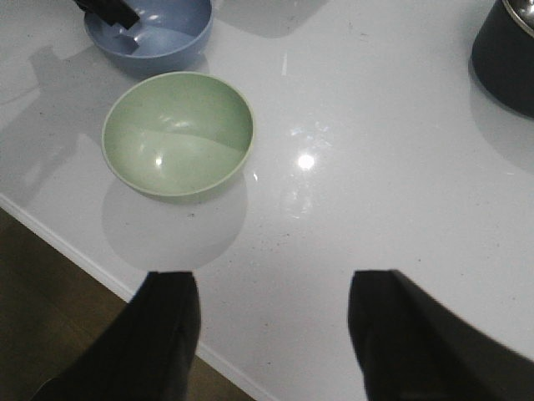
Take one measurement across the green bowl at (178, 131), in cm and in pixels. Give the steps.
Real size: about 13.1 cm
Edges: (103, 134), (253, 134)
Size in pixels = 253 - 103 = 150 px
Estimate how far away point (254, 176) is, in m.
0.407
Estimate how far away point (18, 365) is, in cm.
104.3
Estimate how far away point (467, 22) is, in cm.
52.0
